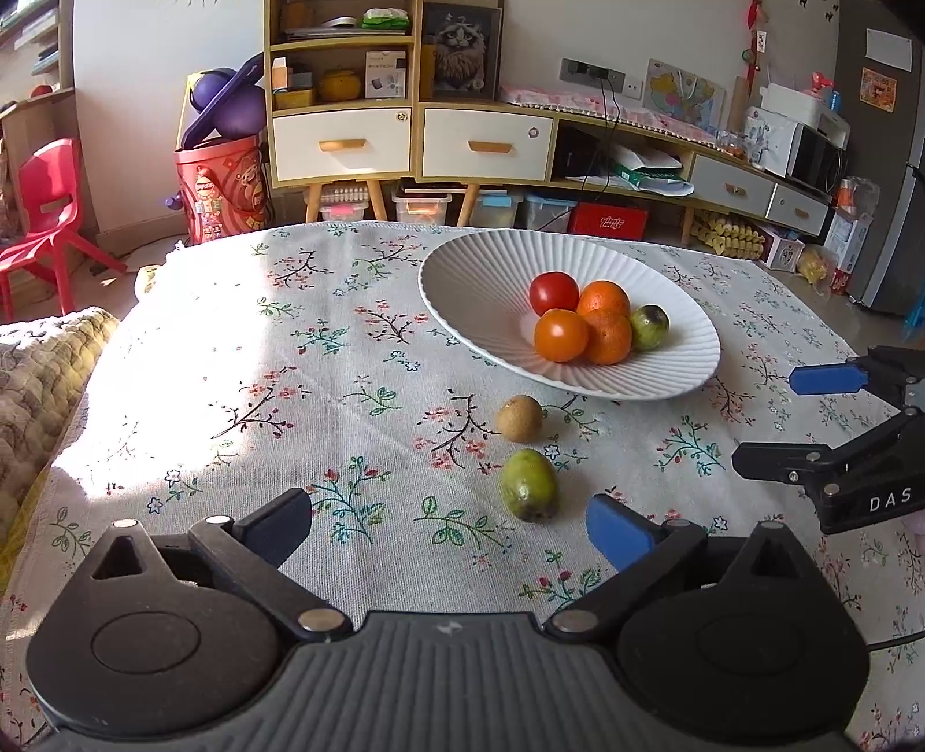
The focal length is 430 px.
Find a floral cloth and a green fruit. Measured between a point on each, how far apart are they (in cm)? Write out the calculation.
Floral cloth: at (277, 361), depth ≈ 26.0 cm
Green fruit: at (528, 476), depth ≈ 18.6 cm
Difference across the image ≈ 15.5 cm
Depth difference = 26.0 - 18.6 = 7.4 cm
Total distance = sqrt(difference across the image^2 + depth difference^2) = sqrt(15.5^2 + 7.4^2) = 17.2 cm
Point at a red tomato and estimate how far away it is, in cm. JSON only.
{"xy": [554, 288], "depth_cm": 29.3}
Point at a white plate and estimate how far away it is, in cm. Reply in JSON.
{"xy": [473, 280], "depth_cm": 30.2}
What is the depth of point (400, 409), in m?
0.238
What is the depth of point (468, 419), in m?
0.235
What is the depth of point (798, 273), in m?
1.466
